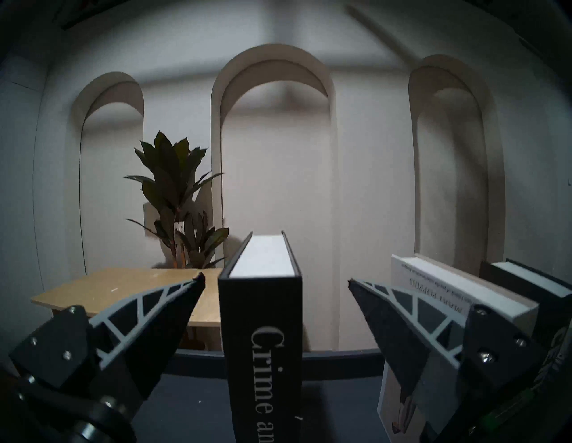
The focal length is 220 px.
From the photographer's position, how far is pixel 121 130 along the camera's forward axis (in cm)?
152.7

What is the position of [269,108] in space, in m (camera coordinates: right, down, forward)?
(-0.084, -0.789, 1.491)

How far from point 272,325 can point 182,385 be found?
14.06 inches

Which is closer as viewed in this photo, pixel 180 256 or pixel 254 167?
pixel 180 256

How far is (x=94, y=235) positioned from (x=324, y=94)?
211.6 cm

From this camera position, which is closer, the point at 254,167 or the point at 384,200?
the point at 384,200

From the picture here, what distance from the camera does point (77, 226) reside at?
5.115ft

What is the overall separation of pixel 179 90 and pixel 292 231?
1.211 meters

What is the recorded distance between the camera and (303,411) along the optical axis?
0.277 m

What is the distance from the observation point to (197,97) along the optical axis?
1.318 metres

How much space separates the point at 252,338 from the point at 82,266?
226.5 centimetres

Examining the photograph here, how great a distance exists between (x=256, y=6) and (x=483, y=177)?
2.126m

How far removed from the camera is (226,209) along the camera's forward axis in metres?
1.553

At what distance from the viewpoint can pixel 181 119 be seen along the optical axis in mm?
1331

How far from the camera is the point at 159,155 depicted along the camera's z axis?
106.7 centimetres

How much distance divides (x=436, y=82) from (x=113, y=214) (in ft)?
8.979

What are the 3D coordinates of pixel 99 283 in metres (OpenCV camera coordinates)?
(-0.939, 0.326, 0.983)

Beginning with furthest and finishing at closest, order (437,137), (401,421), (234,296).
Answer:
(437,137), (401,421), (234,296)

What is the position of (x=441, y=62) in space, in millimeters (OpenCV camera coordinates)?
(1208, -1190, 1329)

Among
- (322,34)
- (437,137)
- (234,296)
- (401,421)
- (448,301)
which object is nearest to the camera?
(234,296)

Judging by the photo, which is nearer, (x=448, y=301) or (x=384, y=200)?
(x=448, y=301)

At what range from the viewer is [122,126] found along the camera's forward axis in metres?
1.525

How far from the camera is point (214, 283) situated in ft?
3.367
